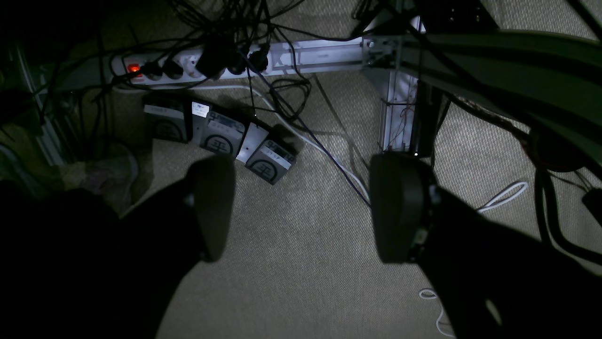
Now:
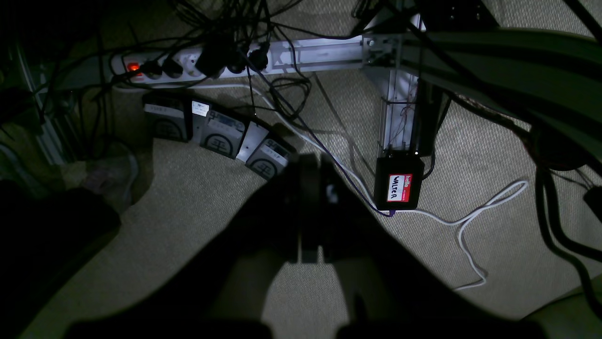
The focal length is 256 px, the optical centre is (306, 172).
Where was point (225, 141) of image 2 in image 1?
[225, 142]
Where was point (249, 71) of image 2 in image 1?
[249, 73]
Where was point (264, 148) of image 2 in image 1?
[264, 149]
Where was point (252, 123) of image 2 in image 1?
[252, 124]
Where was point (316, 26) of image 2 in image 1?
[316, 28]
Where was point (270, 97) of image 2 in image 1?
[270, 98]
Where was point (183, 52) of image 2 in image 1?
[183, 53]
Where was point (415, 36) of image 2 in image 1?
[414, 37]
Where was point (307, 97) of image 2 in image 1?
[307, 98]
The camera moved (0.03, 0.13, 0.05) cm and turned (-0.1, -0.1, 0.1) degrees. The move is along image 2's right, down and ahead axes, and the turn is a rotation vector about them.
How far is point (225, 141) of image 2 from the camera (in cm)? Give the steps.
In image 1: (225, 142)
Lens distortion: small
Without the rotation = (225, 142) rotated by (0.1, 0.1, -0.1) degrees = (225, 142)
Shift in y = 142 - 141 = 1 px, too small to triangulate
Depth ≈ 59.7 cm
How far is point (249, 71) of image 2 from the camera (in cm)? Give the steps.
In image 1: (249, 73)
Lens distortion: small
Without the rotation = (249, 73) rotated by (0.1, 0.1, -0.1) degrees = (249, 73)
Shift in y = 73 - 71 = 2 px, too small to triangulate
Depth ≈ 47.6 cm
